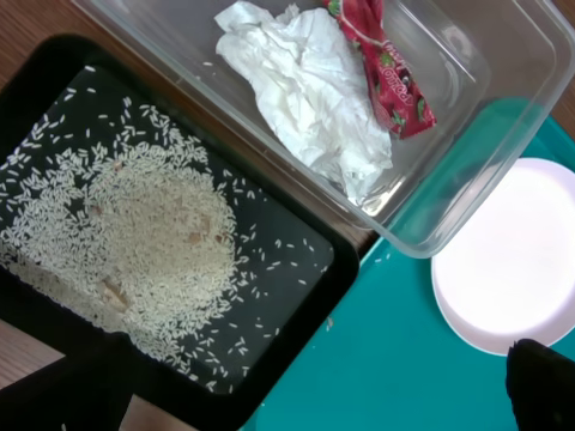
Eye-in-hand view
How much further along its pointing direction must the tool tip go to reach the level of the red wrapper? 224 millimeters
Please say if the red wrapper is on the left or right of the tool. right
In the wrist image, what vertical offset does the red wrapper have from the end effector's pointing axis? up: 18 millimeters
